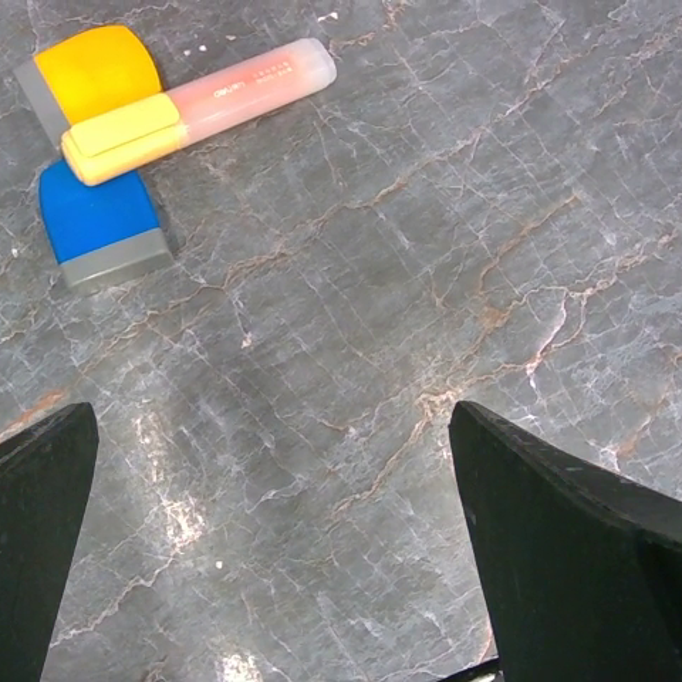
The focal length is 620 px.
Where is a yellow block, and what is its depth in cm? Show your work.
Position in the image: (97, 70)
Edge pixels: (50, 89), (147, 52)
Apparent size = sqrt((147 - 50)^2 + (89 - 52)^2) = 104 px
Physical size: about 4.2 cm
Distance from the camera = focal length * physical size / apparent size = 620 * 4.2 / 104 = 25.0 cm
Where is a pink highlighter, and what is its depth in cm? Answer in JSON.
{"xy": [131, 135], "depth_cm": 23.2}
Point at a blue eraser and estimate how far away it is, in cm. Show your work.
Position in the image: (101, 220)
Edge pixels: (49, 236), (150, 200)
Apparent size = sqrt((150 - 49)^2 + (236 - 200)^2) = 107 px
Physical size: about 4.2 cm
Distance from the camera = focal length * physical size / apparent size = 620 * 4.2 / 107 = 24.3 cm
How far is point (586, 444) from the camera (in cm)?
26.3
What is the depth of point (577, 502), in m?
0.088
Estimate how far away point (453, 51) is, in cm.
27.5
